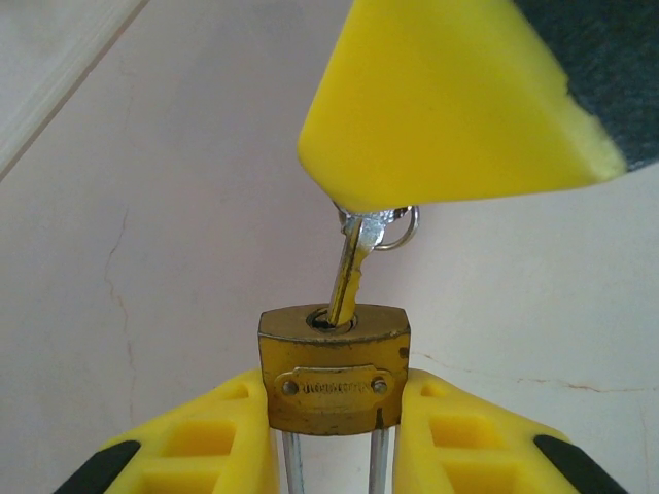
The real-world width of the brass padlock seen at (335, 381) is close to 2.9 cm.
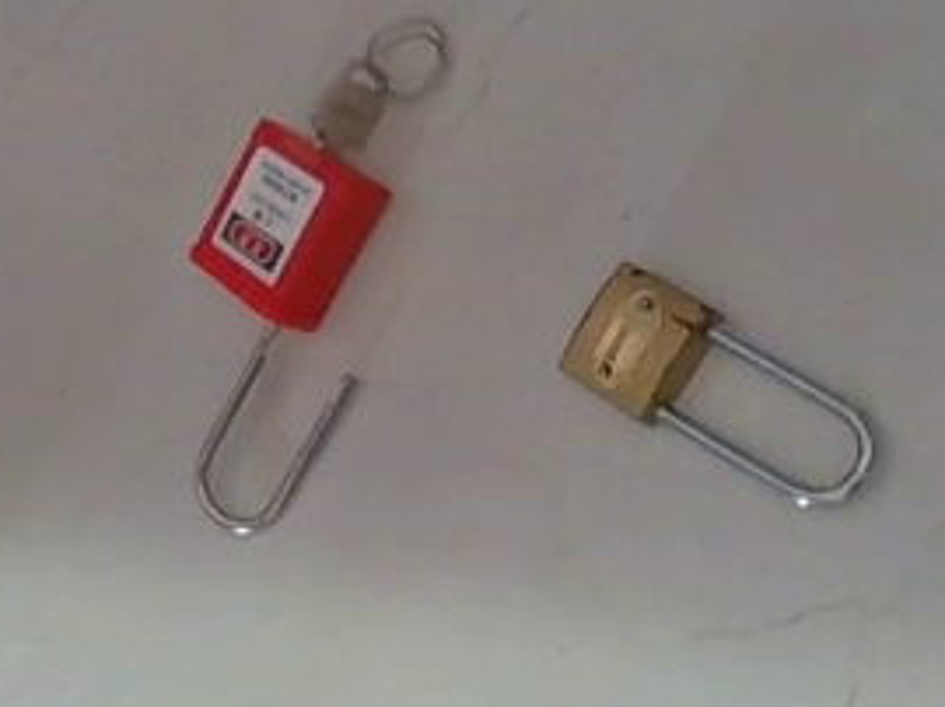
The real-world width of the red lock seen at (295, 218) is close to 4.1 cm.
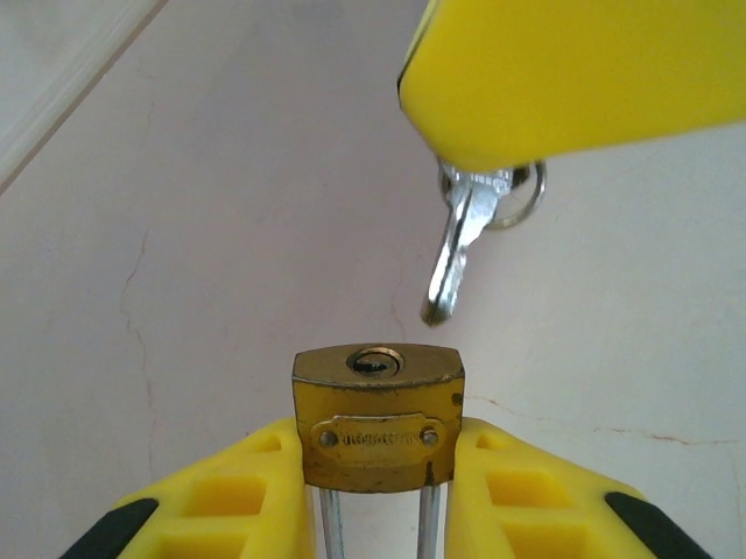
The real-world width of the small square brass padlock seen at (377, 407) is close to 2.9 cm.
